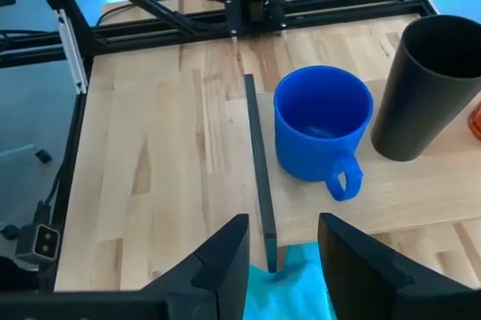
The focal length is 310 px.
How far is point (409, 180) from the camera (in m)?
0.335
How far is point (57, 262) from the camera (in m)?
0.453
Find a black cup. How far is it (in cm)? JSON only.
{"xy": [450, 52], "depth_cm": 27.4}
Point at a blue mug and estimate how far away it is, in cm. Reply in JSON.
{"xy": [323, 101], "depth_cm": 31.7}
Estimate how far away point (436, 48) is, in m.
0.277
